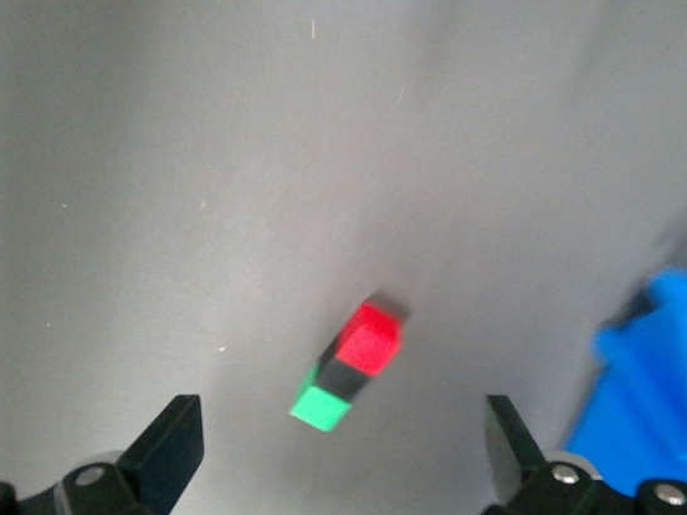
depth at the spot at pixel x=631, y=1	281 mm
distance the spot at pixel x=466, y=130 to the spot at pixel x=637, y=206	136 mm
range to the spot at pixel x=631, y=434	312 mm
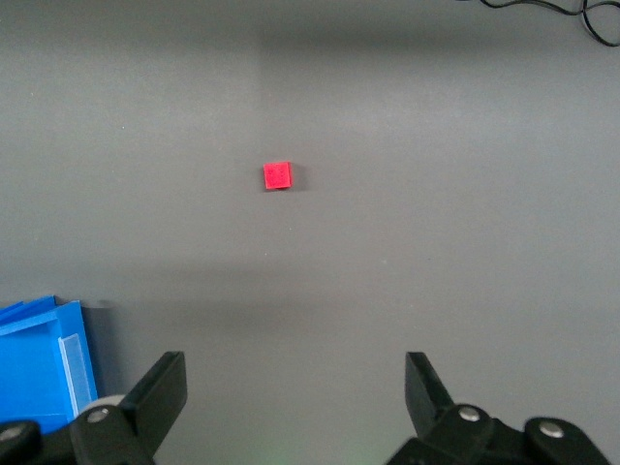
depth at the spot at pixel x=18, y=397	631 mm
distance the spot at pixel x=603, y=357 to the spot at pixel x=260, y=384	570 mm
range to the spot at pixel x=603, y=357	608 mm
